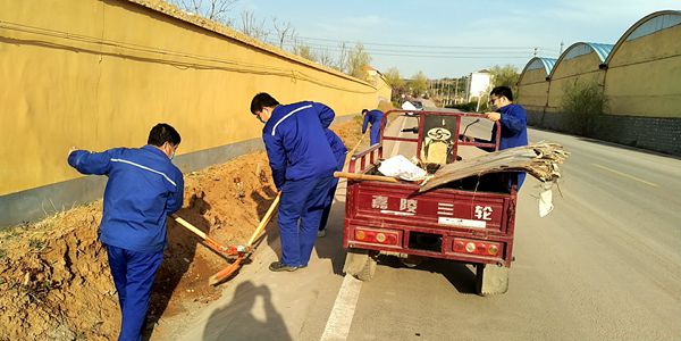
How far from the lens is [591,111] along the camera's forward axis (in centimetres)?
3266

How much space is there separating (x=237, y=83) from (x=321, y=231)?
448 centimetres

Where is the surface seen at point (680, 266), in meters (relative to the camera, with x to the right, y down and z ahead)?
(3.98, 1.12, 5.79)

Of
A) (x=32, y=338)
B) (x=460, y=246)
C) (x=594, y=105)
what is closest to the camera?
(x=32, y=338)

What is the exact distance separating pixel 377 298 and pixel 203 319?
1.52 meters

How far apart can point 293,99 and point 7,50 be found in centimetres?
1096

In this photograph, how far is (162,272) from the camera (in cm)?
480

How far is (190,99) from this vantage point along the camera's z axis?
303 inches

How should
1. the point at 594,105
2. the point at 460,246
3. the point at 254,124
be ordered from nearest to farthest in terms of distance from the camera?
the point at 460,246
the point at 254,124
the point at 594,105

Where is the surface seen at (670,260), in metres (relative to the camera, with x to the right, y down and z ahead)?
(4.00, 1.10, 6.01)

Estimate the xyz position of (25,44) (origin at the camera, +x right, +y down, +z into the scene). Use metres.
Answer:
(-2.61, -1.04, 4.10)

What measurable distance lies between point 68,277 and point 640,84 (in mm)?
31447

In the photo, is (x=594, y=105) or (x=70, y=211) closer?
(x=70, y=211)

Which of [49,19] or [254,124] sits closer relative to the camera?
[49,19]

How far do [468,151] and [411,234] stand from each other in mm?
11817

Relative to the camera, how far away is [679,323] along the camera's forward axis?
4.29m

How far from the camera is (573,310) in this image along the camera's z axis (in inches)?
173

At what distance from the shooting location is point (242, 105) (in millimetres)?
10133

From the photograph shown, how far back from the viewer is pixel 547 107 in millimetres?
46344

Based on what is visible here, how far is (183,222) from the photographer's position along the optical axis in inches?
170

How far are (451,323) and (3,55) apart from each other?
163 inches

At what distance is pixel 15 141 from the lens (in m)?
4.05

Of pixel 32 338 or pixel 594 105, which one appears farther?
pixel 594 105
